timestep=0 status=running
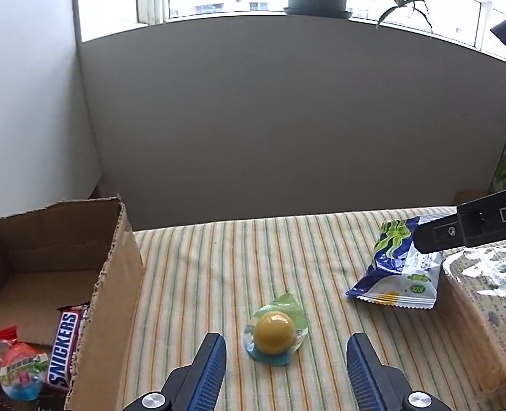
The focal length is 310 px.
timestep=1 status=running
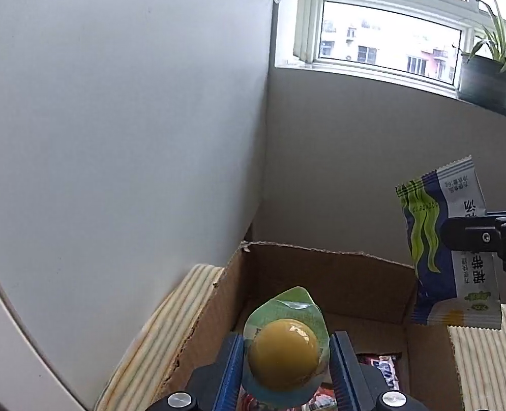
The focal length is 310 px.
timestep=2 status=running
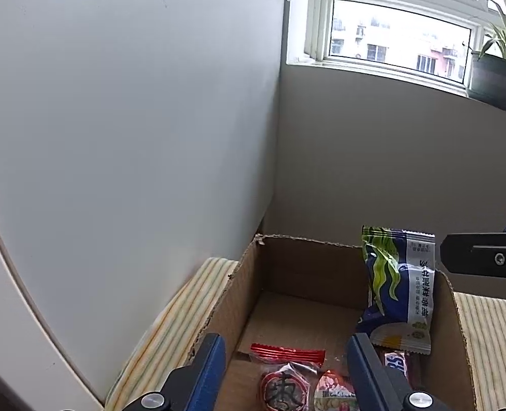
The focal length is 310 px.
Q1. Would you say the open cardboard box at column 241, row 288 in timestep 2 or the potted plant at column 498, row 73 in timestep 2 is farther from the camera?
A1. The potted plant.

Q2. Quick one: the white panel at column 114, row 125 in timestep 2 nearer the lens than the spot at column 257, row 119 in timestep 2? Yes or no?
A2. Yes.

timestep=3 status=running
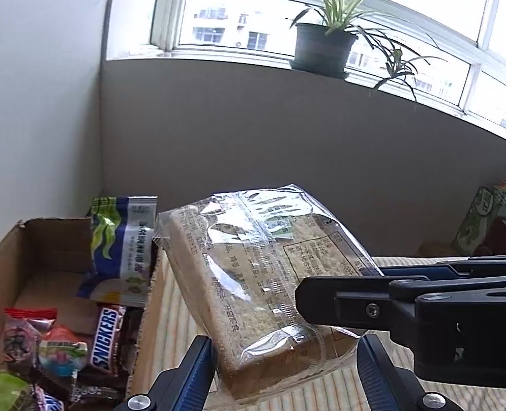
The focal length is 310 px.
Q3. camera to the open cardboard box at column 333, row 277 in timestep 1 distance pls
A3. Around 0.257 metres.

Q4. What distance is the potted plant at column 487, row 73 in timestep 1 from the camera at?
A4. Around 0.499 metres.

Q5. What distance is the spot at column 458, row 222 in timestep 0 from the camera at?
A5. Around 0.136 metres.

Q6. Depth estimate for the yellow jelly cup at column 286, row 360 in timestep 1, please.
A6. Around 0.091 metres.

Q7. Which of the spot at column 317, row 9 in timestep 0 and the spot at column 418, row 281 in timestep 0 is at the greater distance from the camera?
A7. The spot at column 317, row 9 in timestep 0.

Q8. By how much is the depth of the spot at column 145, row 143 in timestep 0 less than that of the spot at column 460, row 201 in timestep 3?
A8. 0.197 metres.

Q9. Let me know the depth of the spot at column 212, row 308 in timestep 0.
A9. Around 0.206 metres.

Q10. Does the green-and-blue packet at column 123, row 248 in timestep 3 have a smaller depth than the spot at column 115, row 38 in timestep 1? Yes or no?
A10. No.

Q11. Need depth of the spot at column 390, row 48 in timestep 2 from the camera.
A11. Around 1.179 metres.

